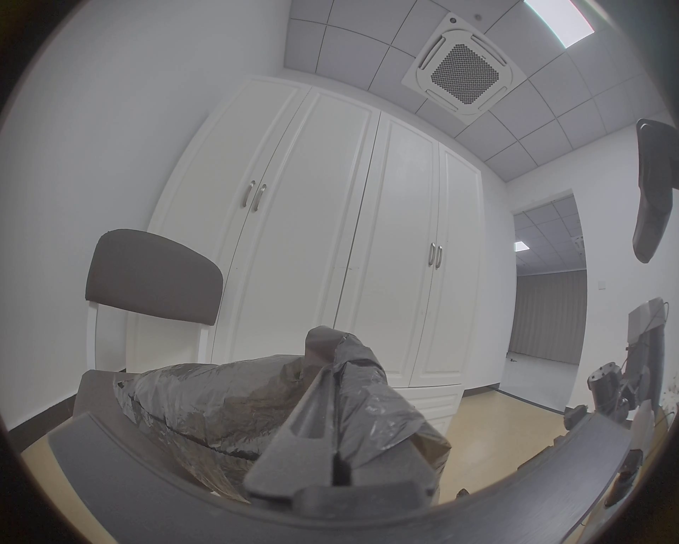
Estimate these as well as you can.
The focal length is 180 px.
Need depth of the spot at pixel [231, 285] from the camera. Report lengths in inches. 22.2 in.
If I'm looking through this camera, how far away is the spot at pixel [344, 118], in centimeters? 72.8 cm.
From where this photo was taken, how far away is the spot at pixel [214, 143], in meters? 0.569 m.
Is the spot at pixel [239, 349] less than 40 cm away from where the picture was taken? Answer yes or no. No.
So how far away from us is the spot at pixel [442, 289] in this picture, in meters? 0.781 m.
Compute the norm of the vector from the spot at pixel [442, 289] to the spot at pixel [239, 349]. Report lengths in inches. 34.1 in.
